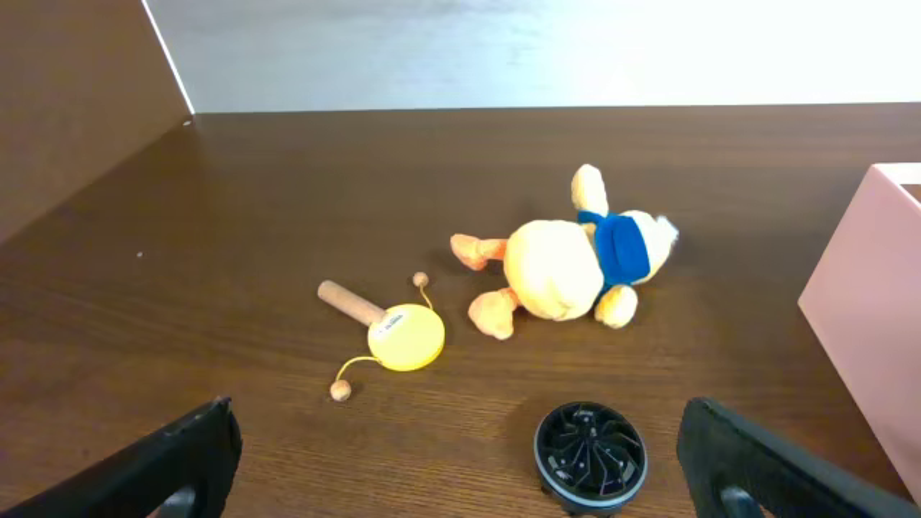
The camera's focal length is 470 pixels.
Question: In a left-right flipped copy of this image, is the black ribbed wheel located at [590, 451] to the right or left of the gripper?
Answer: Left

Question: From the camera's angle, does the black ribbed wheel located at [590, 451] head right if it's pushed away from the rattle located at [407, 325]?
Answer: Yes

